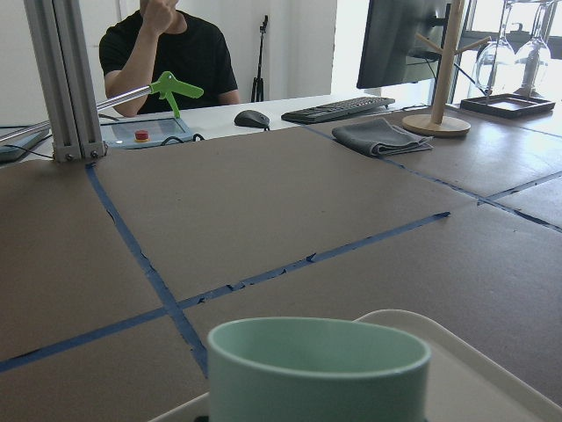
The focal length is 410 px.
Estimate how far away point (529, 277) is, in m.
0.36
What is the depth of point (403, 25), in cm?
102.2
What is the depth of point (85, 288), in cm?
32.9
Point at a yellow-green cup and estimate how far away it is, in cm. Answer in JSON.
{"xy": [279, 371], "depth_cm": 10.9}
